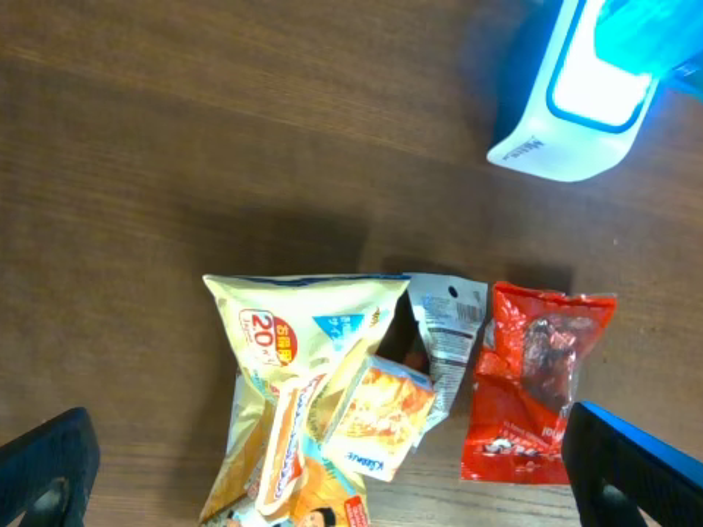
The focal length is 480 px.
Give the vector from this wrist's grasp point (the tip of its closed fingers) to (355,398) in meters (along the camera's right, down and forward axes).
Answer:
(0.007, 0.053, 0.210)

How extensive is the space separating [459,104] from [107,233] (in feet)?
0.929

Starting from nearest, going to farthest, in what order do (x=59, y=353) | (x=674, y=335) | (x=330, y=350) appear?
(x=330, y=350) → (x=59, y=353) → (x=674, y=335)

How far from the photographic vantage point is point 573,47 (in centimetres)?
31.9

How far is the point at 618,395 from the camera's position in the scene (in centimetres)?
42.1

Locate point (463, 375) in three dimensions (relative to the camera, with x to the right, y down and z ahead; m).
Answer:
(0.089, 0.090, 0.384)

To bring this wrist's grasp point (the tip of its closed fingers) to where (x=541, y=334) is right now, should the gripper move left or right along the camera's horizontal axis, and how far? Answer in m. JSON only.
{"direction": "right", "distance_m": 0.143}

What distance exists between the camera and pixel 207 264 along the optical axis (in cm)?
33.6

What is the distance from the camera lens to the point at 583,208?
413mm

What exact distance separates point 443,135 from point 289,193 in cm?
13.2

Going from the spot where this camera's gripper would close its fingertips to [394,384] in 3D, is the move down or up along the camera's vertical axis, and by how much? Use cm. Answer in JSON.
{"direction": "down", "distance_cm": 4.4}

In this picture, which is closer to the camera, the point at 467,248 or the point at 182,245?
the point at 182,245

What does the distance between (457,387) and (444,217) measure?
0.131 m

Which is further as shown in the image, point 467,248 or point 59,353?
point 467,248

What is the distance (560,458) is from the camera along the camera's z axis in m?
0.360

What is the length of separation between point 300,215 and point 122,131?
5.41 inches

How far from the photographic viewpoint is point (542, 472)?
356mm

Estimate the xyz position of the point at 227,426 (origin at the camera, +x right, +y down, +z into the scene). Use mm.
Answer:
(-90, 118, 339)

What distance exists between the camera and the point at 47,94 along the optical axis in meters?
0.311

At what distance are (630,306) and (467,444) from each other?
200 millimetres

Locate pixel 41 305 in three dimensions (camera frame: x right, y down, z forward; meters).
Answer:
(-0.208, 0.028, 0.310)

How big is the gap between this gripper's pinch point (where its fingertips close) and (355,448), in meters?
0.238

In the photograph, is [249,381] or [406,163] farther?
[406,163]

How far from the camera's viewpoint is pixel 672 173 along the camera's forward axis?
435mm

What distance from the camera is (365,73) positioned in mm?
366

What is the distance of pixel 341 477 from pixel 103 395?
0.569ft

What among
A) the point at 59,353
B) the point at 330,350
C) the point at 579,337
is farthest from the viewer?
the point at 579,337
